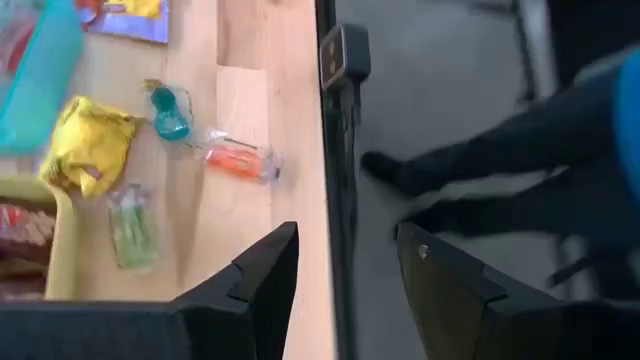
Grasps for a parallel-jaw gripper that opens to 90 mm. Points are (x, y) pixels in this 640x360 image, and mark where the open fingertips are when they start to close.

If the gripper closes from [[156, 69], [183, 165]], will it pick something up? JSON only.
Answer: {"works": true}

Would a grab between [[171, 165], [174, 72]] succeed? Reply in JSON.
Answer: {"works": true}

